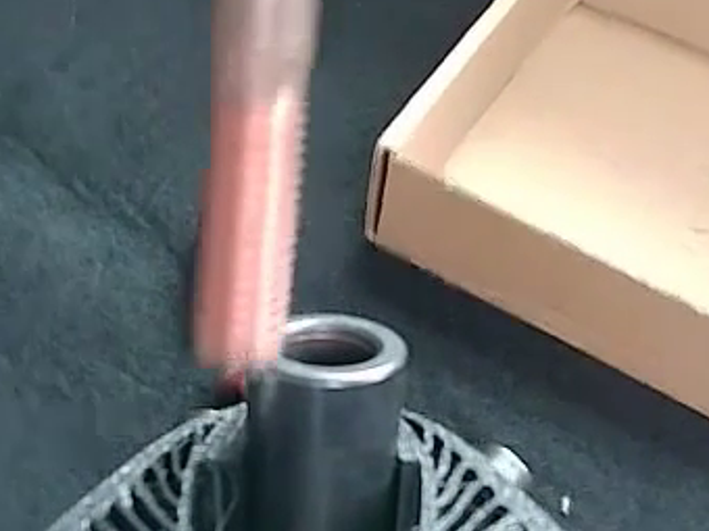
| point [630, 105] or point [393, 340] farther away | Point [630, 105]. |
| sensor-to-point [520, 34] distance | 31.3 centimetres. |
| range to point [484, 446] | 24.9 centimetres. |
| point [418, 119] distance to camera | 25.6 centimetres. |
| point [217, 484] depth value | 11.3 centimetres. |
